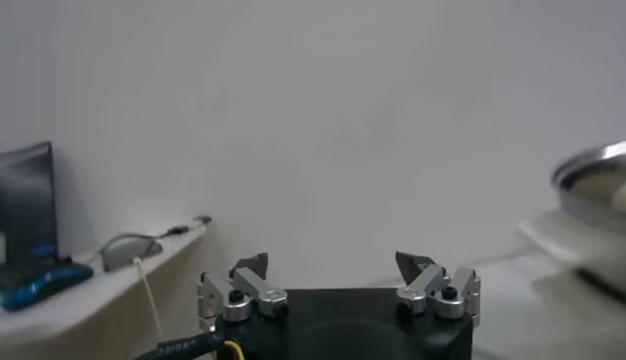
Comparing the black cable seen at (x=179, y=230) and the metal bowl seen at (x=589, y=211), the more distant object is the black cable.
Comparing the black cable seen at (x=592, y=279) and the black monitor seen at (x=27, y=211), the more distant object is the black monitor.
